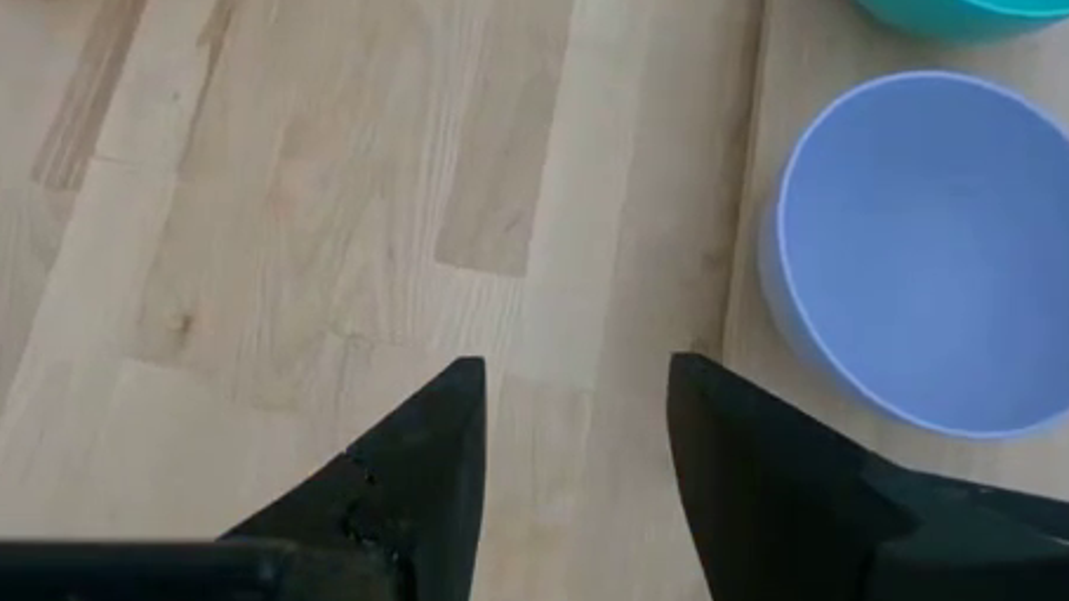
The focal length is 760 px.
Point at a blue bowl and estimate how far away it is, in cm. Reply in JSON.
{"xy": [950, 258], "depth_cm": 35.1}
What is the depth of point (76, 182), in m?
0.391
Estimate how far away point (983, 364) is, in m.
0.321
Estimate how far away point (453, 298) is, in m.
0.393
